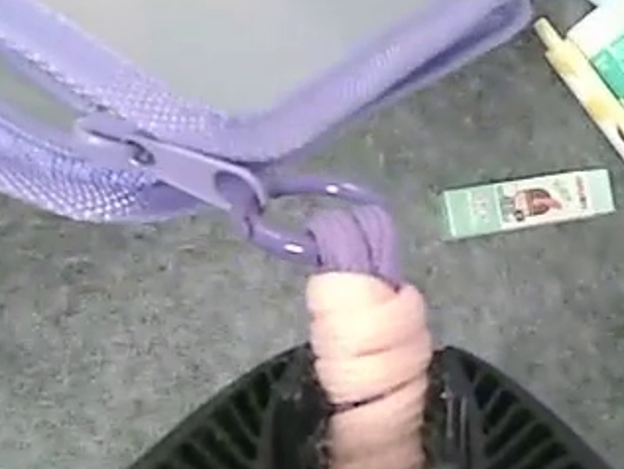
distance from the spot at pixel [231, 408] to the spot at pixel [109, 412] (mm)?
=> 185 mm or so.
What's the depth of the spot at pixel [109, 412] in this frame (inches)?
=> I'd estimate 11.5 in.
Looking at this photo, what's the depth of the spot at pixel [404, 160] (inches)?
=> Looks like 12.0 in.
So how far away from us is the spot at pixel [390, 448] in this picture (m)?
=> The spot at pixel [390, 448] sits about 0.129 m away.
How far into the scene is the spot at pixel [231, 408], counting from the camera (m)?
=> 0.118 m, roughly.
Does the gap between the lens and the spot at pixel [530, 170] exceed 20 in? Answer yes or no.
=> no
